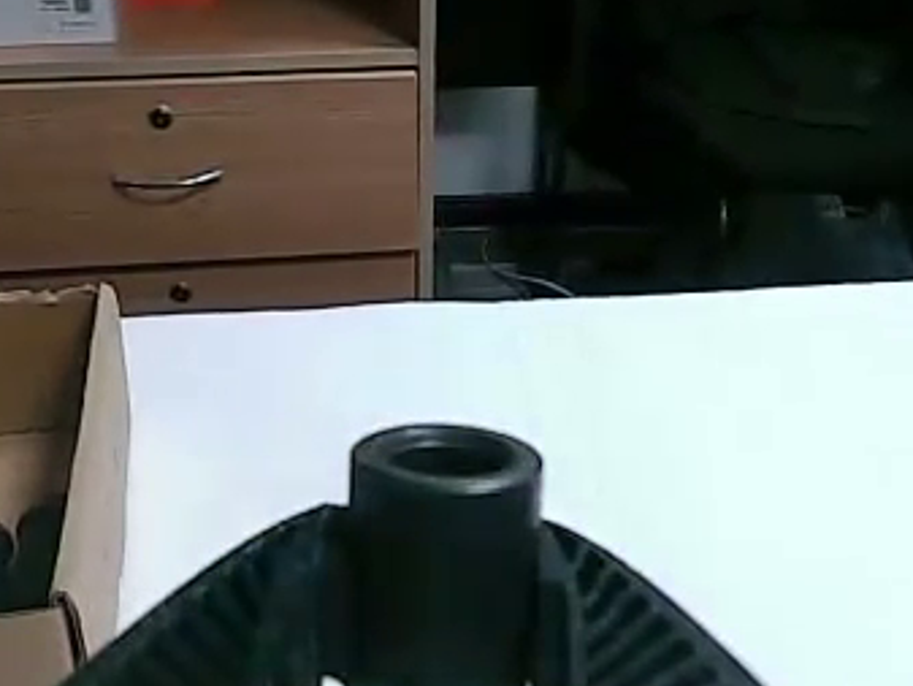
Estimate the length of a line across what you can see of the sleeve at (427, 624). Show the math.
Physical size ≈ 1.9 cm
Edge pixels: (357, 623), (536, 627)
Size in the image = √((536 - 357)² + (627 - 623)²) = 179 px
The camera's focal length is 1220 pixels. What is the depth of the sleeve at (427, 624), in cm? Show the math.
Depth = focal length · physical size / size in the image = 1220 · 1.9 / 179 = 12.9 cm
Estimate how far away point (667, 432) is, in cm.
37.1
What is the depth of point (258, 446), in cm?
36.8
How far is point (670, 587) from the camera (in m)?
0.315
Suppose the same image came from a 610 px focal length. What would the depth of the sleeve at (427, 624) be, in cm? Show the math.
Depth = focal length · physical size / size in the image = 610 · 1.9 / 179 = 6.5 cm
